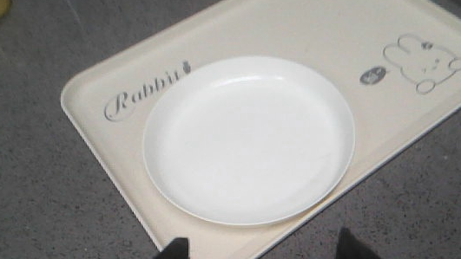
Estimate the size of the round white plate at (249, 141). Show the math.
Actual size ≈ 18.1 cm
Opposite edges: (144, 140), (354, 140)
Size in pixels = 354 - 144 = 210 px
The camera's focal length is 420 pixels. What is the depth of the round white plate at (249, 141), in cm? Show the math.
Depth = focal length × actual size / size in pixels = 420 × 18.1 / 210 = 36.2 cm
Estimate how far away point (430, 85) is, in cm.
41.0
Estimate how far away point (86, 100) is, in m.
0.424
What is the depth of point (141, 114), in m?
0.410
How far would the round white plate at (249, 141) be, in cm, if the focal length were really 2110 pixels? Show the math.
Depth = focal length × actual size / size in pixels = 2110 × 18.1 / 210 = 181.9 cm
